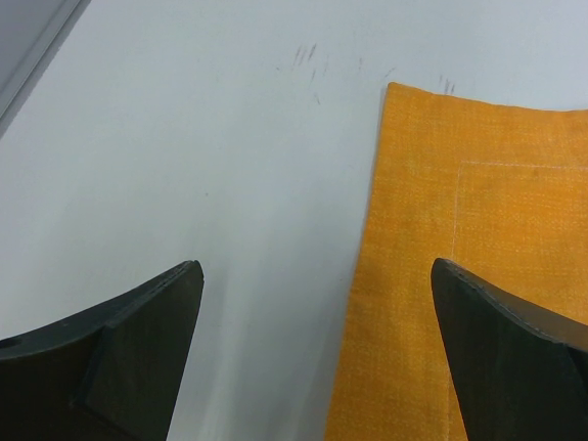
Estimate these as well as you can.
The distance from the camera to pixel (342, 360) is 6.8 inches.
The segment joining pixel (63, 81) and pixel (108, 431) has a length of 9.7 inches.
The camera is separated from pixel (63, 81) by 10.3 inches.
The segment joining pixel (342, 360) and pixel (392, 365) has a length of 0.8 inches.
